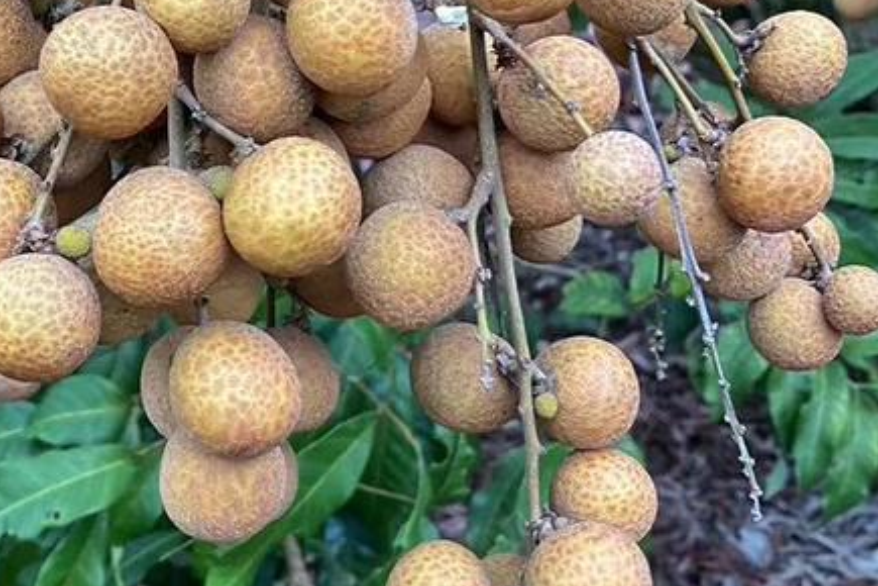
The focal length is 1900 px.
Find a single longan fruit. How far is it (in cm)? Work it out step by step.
Pixel: (293, 207)
Edge pixels: (255, 265), (334, 150)
Size in pixels = sqrt((334 - 255)^2 + (265 - 150)^2) = 140 px
Physical size: about 2.4 cm
Depth = focal length * physical size / size in pixels = 1900 * 2.4 / 140 = 32.6 cm
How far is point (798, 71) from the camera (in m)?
0.384
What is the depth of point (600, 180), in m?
0.344
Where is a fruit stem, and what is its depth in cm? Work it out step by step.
Pixel: (695, 283)
Edge pixels: (630, 45), (759, 516)
Size in pixels = sqrt((759 - 630)^2 + (516 - 45)^2) = 488 px
Physical size: about 9.1 cm
Depth = focal length * physical size / size in pixels = 1900 * 9.1 / 488 = 35.4 cm
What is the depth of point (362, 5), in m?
0.324
